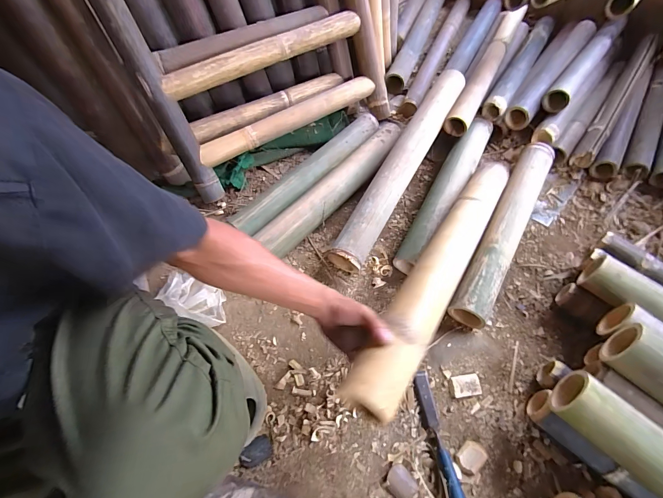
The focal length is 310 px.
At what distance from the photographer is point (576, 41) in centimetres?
88.7

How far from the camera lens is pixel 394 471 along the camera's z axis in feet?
1.654

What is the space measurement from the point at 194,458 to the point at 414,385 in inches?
17.82

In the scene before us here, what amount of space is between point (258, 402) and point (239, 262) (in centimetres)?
29.2

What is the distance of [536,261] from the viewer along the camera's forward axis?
689 millimetres

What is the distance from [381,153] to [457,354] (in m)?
0.507

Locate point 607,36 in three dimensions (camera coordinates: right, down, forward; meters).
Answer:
(0.787, -0.603, 0.861)

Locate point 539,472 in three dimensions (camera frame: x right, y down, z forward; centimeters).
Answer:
(34.6, 37.3, 49.8)

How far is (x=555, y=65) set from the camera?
2.774 feet

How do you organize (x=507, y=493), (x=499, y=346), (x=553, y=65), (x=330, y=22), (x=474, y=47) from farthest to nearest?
1. (x=474, y=47)
2. (x=553, y=65)
3. (x=330, y=22)
4. (x=499, y=346)
5. (x=507, y=493)

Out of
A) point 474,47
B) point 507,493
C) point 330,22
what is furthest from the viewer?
point 474,47

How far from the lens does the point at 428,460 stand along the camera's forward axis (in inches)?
20.33

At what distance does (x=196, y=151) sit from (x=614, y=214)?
1.013 m

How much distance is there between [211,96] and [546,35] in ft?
3.501

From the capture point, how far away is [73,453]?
0.638 ft

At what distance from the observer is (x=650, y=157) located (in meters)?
0.755

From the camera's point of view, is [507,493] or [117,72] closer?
[507,493]

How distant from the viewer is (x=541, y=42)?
0.974 metres

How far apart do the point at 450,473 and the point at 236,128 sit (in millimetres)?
853

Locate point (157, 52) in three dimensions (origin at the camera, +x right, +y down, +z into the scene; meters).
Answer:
(-0.364, -0.411, 0.670)

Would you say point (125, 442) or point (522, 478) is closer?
point (125, 442)

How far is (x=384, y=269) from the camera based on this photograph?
0.696 m

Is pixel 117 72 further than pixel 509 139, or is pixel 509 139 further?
pixel 509 139
